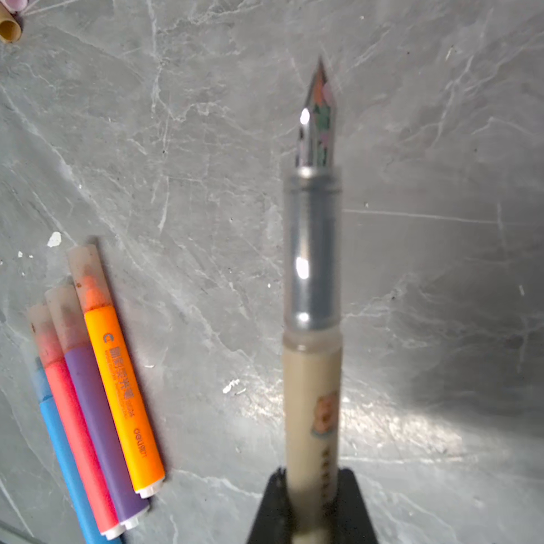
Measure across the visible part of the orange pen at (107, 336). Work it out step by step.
Real size ~ 13.4 cm
Endpoints: (81, 245), (153, 493)
Size in pixels = sqrt((153 - 81)**2 + (493 - 245)**2) = 258 px
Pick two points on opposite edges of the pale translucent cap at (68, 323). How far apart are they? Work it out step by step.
Real size ~ 3.6 cm
Endpoints: (58, 286), (76, 348)
Size in pixels = sqrt((76 - 58)**2 + (348 - 286)**2) = 65 px
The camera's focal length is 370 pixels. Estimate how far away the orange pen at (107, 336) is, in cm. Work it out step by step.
Distance from the camera = focal length * real size / size in pixels = 370 * 13.4 / 258 = 19.2 cm
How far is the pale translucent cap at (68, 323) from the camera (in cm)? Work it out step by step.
Distance from the camera = focal length * real size / size in pixels = 370 * 3.6 / 65 = 20.5 cm
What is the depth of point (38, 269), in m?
0.241
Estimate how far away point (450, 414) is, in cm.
14.8
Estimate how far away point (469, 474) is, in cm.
14.6
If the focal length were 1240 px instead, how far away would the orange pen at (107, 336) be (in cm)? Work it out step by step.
Distance from the camera = focal length * real size / size in pixels = 1240 * 13.4 / 258 = 64.4 cm
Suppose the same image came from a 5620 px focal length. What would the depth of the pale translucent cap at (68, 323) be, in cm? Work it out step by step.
Distance from the camera = focal length * real size / size in pixels = 5620 * 3.6 / 65 = 311.3 cm
